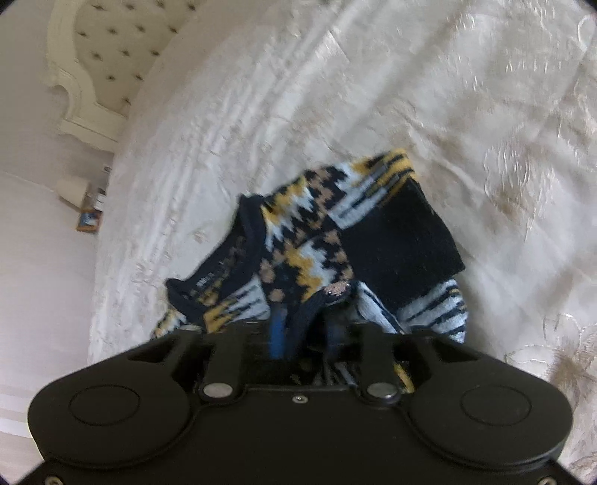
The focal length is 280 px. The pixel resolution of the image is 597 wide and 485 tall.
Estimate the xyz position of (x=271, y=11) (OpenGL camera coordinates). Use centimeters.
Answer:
(-6.0, 47.7, -40.7)

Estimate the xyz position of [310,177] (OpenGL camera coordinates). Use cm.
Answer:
(0.7, 5.7, -21.9)

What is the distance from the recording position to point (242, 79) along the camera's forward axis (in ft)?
1.248

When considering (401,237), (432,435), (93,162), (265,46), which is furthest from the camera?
(93,162)

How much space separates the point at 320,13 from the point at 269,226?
0.317 meters

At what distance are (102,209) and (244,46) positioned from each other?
148.5 cm

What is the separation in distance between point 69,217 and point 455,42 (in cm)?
207.2

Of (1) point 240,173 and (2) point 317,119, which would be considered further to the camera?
(1) point 240,173

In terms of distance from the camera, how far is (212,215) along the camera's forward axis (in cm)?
32.6

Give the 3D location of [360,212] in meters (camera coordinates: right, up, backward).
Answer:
(0.039, 0.024, -0.183)

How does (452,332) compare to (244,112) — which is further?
(244,112)

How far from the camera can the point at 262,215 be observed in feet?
0.805

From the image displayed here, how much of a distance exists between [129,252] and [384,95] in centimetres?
63.4

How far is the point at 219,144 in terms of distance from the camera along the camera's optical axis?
360mm

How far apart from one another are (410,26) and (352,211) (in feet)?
0.618

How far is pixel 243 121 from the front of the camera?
0.329 meters

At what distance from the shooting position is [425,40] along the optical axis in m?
0.165

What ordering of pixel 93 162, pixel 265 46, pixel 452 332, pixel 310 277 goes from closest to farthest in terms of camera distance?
pixel 452 332 → pixel 310 277 → pixel 265 46 → pixel 93 162

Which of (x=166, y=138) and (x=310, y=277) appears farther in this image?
(x=166, y=138)

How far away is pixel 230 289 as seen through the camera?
0.259 metres

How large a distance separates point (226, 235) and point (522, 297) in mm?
270

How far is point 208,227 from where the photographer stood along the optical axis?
1.078ft

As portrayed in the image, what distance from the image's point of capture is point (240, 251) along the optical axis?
26.1cm
